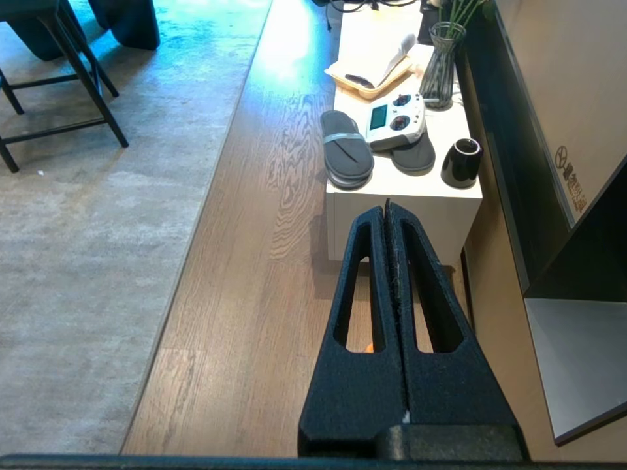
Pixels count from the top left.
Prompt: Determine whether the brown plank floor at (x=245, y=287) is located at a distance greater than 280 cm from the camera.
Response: No.

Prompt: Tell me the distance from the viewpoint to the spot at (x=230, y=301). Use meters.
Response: 1.311 m, roughly.

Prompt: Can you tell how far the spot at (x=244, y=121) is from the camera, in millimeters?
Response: Maybe 1834 mm.

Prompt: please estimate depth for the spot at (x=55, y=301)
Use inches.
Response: Somewhere near 52.6 in.

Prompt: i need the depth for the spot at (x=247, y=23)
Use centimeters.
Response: The depth is 236.3 cm.

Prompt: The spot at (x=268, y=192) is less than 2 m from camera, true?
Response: Yes.

